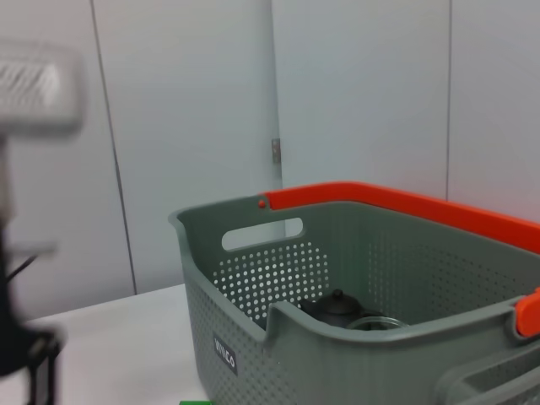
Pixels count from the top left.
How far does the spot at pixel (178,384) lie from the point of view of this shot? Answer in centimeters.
It's about 57.5 centimeters away.
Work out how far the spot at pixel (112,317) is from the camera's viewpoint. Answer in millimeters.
Estimated at 750 millimeters.
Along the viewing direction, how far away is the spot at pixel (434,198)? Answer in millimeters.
The spot at pixel (434,198) sits about 527 millimeters away.
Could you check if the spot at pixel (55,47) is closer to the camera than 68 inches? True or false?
True.
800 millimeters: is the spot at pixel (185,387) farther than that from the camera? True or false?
False.
